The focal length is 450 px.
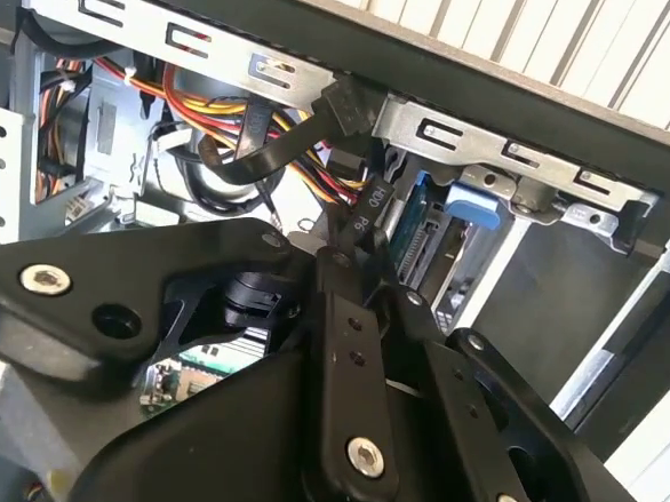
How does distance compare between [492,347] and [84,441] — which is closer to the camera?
[84,441]

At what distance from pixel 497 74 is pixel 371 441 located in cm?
9.1

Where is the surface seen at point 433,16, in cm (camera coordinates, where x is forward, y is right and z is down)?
(25.4, 5.6, -13.2)

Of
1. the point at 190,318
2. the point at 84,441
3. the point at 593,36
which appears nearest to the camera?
the point at 84,441

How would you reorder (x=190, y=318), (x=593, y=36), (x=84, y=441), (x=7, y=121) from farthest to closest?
1. (x=593, y=36)
2. (x=7, y=121)
3. (x=190, y=318)
4. (x=84, y=441)

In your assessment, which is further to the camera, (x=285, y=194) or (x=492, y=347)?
(x=285, y=194)

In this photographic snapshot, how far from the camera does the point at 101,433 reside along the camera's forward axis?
62mm

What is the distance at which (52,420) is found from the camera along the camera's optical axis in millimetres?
61

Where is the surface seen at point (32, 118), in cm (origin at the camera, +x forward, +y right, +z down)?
(13.7, -9.3, -4.1)

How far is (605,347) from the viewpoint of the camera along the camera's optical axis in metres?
0.148

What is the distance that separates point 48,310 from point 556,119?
118 mm

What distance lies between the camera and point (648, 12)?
0.250 meters

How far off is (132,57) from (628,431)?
26.4 centimetres

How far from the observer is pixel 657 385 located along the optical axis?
0.478 ft

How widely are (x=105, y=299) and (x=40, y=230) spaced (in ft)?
0.610

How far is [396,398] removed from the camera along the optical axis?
88 mm

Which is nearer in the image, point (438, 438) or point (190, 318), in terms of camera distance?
point (438, 438)

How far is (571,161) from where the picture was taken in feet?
0.403

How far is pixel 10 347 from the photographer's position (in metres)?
0.065

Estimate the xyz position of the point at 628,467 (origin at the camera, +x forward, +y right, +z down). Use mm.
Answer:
(402, 264, 194)

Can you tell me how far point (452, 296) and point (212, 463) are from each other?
0.395 feet

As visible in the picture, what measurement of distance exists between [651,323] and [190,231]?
5.50 inches

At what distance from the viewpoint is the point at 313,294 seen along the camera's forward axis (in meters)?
0.106
